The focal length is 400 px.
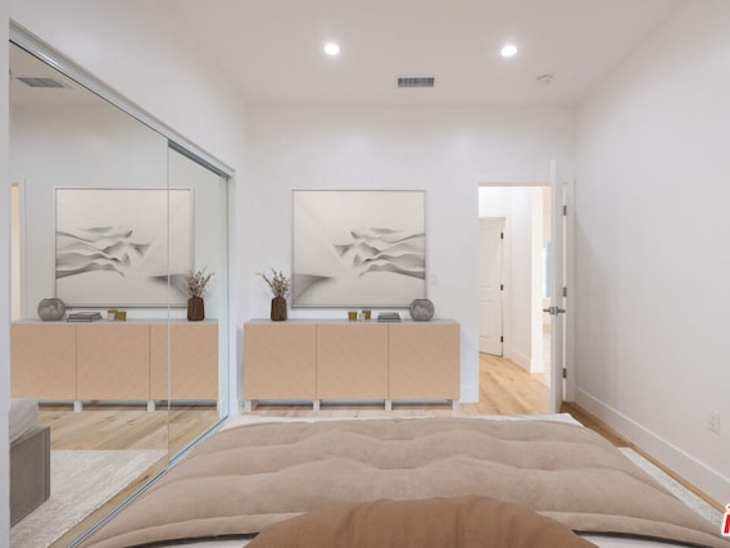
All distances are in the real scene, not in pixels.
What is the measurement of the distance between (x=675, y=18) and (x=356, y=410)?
3.67 meters

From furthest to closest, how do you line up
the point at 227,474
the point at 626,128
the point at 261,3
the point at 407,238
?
the point at 407,238
the point at 626,128
the point at 261,3
the point at 227,474

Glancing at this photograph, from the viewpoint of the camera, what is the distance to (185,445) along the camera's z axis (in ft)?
9.09

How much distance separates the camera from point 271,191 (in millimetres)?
3952

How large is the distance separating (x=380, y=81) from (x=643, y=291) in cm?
262

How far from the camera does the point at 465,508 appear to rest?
0.87 meters

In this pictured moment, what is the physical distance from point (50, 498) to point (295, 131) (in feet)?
10.8

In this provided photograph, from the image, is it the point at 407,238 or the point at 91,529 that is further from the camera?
the point at 407,238

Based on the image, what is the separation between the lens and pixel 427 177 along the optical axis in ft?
12.9

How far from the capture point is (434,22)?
8.54 feet

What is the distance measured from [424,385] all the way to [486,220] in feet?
11.1

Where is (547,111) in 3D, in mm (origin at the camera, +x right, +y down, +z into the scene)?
(1791, -1600, 3886)

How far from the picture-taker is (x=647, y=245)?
275 cm

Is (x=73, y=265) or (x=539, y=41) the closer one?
(x=73, y=265)

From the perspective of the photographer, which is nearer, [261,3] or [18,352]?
[18,352]

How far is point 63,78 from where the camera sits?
1690 mm

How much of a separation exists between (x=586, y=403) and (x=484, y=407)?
0.91m

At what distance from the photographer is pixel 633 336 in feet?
9.53

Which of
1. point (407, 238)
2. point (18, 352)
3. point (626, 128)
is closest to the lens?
point (18, 352)

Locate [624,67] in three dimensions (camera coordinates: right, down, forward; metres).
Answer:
(2.00, -1.59, 3.04)

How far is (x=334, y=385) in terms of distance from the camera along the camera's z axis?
3.56 m

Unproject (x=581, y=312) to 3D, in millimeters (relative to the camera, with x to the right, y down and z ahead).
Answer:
(2008, 356, 3655)

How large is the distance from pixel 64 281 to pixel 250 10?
1.94 m
